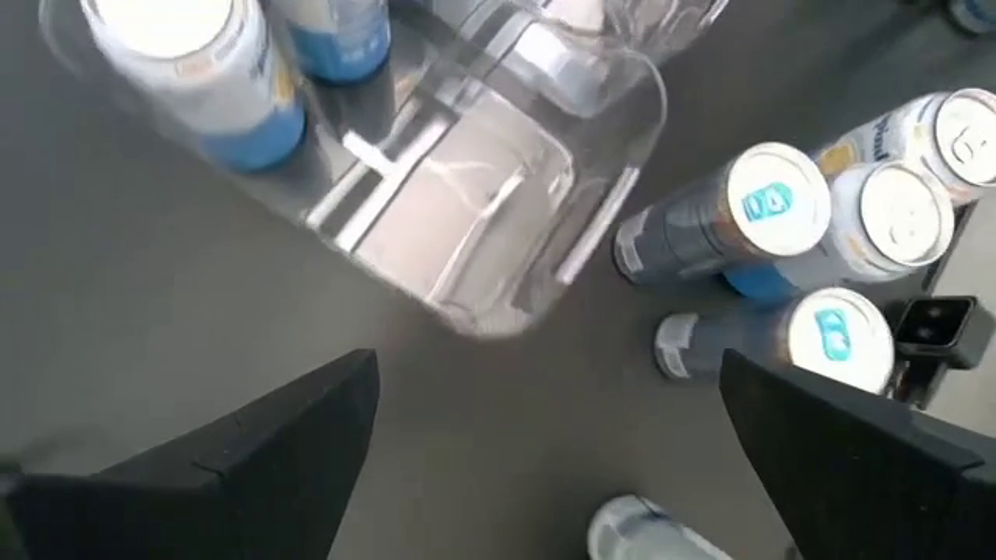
Looking at the picture, what's the actual width of the silver-topped soda can at x=749, y=217 (cm)? Answer: 4.5 cm
How far off is the silver-topped soda can at x=749, y=217 from whoever took this picture (cm)? Answer: 22.3 cm
Calculate the distance from the silver-topped soda can at x=749, y=217 to the blue-tabbed can at x=336, y=28. Use cm. Answer: 23.1 cm
